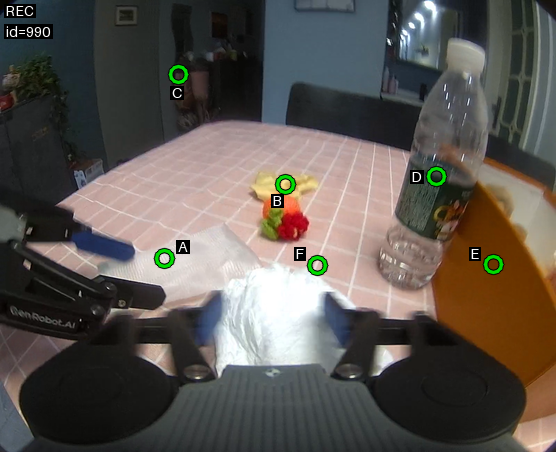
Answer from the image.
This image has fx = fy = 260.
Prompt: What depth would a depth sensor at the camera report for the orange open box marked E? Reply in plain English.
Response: Depth: 5.0 in.

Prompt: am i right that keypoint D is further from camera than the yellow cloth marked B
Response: nope

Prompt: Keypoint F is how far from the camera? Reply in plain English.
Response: About 9.9 in from the camera.

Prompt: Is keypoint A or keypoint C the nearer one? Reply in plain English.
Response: That's keypoint A.

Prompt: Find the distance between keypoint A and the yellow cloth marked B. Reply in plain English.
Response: It's about 8.0 in.

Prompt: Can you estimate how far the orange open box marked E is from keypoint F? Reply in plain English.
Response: Best guess: 6.4 in.

